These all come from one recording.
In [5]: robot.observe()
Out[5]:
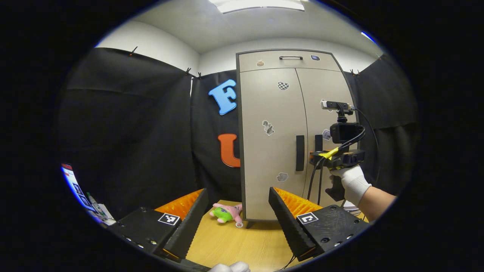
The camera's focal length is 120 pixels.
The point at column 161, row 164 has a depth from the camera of 84.7cm.
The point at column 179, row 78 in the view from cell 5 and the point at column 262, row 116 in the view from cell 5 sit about 102.6cm from each other.
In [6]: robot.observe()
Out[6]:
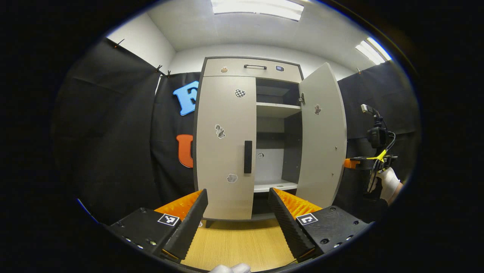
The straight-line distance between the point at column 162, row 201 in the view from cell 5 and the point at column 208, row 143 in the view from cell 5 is 79.0cm.
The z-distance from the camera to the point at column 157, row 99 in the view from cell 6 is 81.9cm.
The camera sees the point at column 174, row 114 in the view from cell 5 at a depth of 98.1cm.
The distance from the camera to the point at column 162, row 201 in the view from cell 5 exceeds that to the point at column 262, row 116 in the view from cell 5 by 17.0cm.
